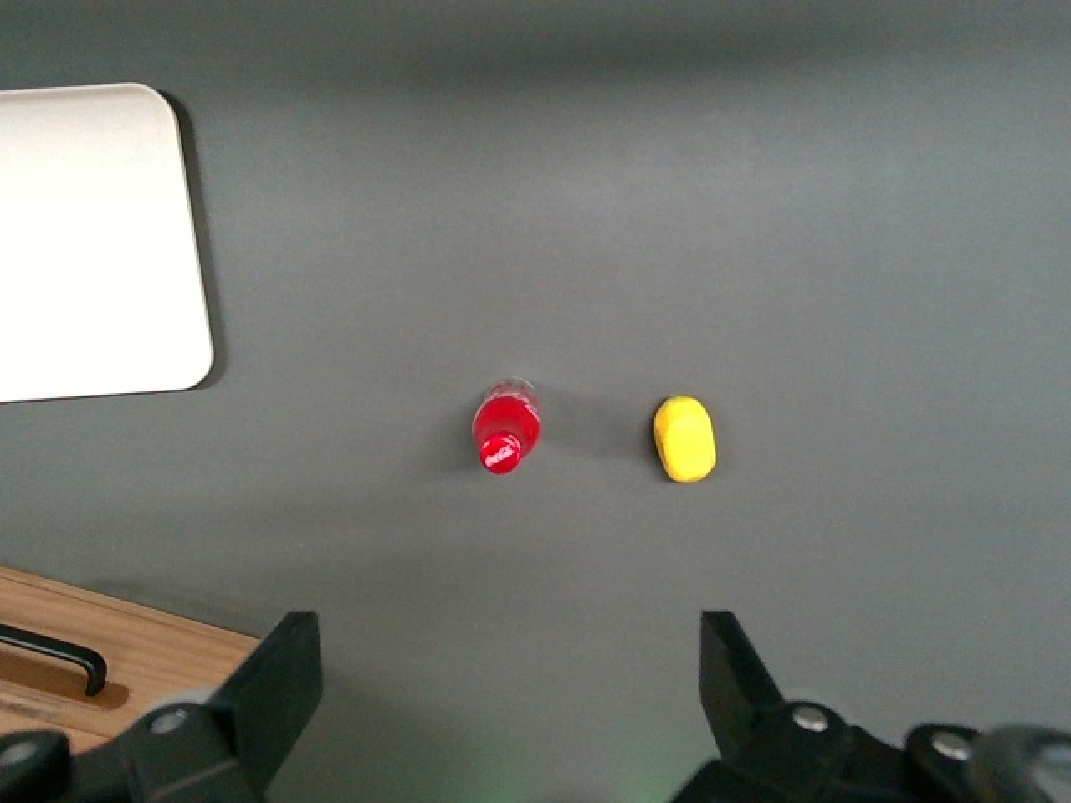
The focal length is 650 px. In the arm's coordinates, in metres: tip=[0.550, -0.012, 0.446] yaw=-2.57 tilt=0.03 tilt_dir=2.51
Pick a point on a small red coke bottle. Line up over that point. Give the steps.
Small red coke bottle: pixel (507, 417)
Going straight down, the gripper lands at: (529, 383)
Offset right in the picture ≈ -0.014 m
Offset up in the picture ≈ -0.009 m
Picture right, in the arm's axes = (cos(yaw), sin(yaw)) = (cos(-2.57), sin(-2.57)) = (-0.841, -0.541)
Picture up, in the arm's axes = (-sin(yaw), cos(yaw)) = (0.541, -0.841)
Move = offset right × picture right + offset up × picture up = -0.014 × (-0.841, -0.541) + (-0.009) × (0.541, -0.841) = (0.007, 0.015) m
Target = tip + move = (0.550, -0.012) + (0.007, 0.015) = (0.557, 0.003) m
Length of the move = √(0.007² + 0.015²) = 0.017 m
Already lined up (within 0.02 m)? 0.017 < 0.02, so yes
